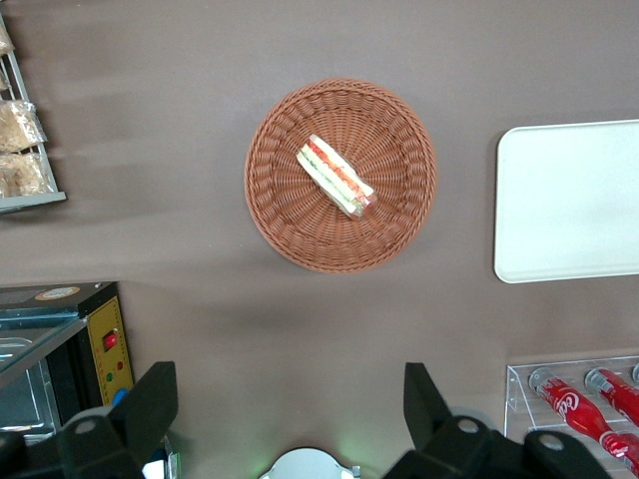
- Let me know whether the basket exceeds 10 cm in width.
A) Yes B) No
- A) Yes
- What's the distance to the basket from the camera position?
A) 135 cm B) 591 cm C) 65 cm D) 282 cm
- C) 65 cm
